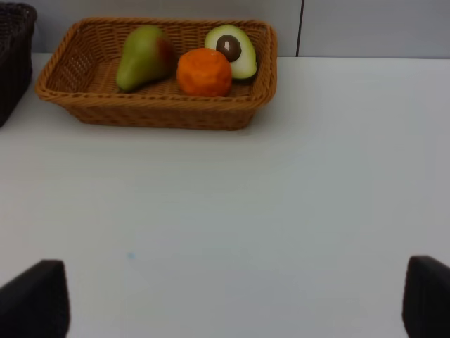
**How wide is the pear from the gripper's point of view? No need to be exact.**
Roughly 8 centimeters

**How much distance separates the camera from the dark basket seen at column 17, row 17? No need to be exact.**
Roughly 60 centimeters

